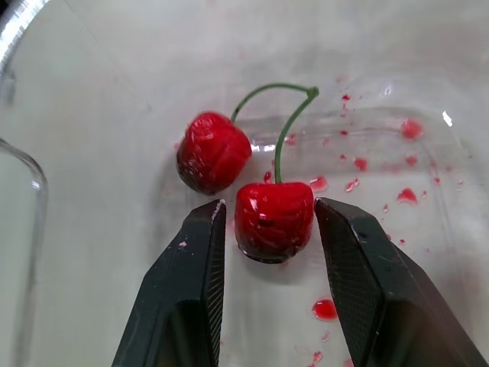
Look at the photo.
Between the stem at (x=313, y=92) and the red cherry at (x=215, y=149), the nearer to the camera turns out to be the red cherry.
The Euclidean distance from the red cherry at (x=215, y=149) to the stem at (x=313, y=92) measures 54 mm.
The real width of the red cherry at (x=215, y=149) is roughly 24 mm.
